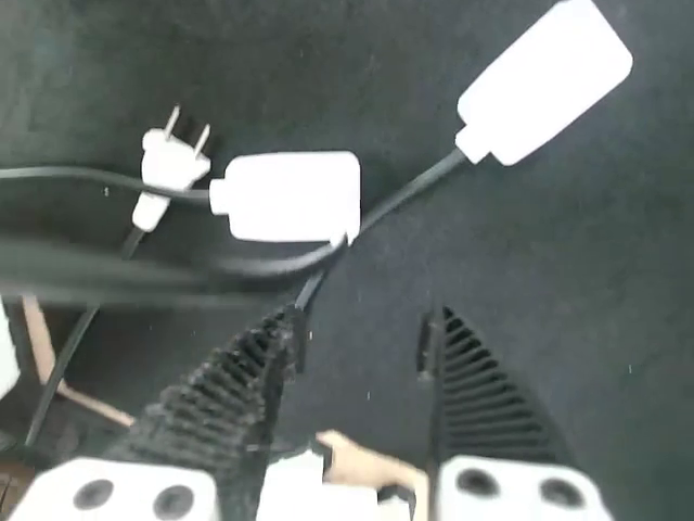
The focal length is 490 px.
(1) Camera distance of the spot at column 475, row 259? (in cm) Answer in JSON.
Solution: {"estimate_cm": 21.0}
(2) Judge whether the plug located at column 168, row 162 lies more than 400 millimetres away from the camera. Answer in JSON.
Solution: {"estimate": false}
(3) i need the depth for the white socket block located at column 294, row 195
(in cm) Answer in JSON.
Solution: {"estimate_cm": 17.9}
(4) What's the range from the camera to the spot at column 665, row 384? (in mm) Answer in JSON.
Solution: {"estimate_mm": 232}
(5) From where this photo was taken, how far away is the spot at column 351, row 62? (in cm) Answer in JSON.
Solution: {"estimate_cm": 18.0}
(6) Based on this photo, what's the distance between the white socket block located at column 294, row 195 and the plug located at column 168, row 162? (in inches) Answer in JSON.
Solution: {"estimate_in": 2.0}
